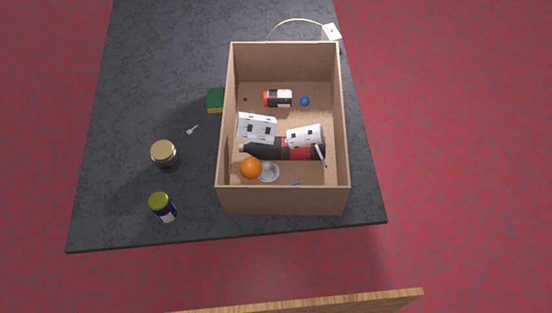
Quick one: depth of the can seen at x=304, y=136? (in m) Reply in plain English. -> Around 1.25 meters.
Camera distance of the jar seen at x=165, y=156? (in m) Reply in plain English. -> Its depth is about 1.29 meters.
what depth is the spot at x=485, y=280 at
(in m) Reply in plain English. -> 1.92 meters from the camera.
